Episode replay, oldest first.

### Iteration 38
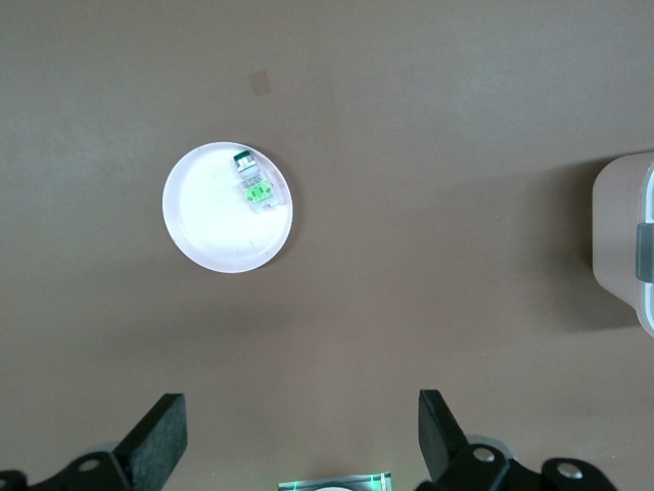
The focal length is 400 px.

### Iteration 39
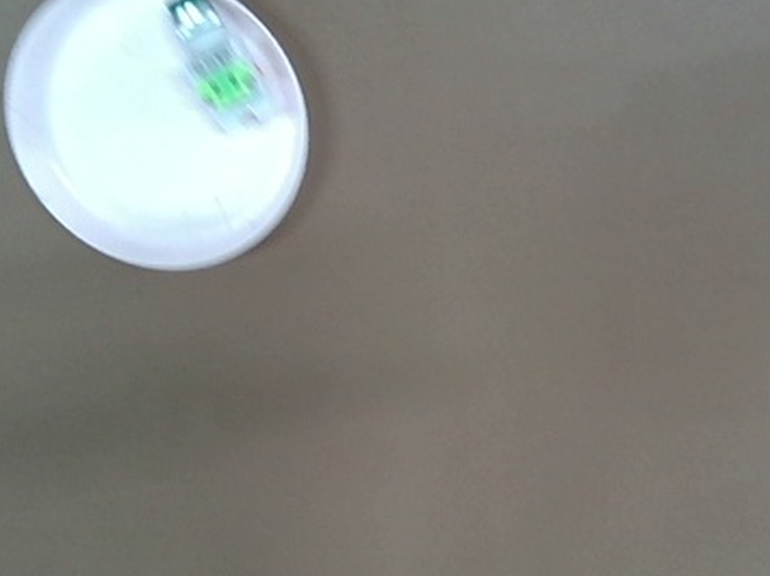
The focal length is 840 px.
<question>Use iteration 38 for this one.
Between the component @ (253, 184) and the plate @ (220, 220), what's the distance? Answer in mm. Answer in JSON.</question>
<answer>{"result_mm": 84}</answer>
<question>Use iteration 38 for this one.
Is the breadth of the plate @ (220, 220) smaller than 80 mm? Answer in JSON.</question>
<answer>{"result": false}</answer>
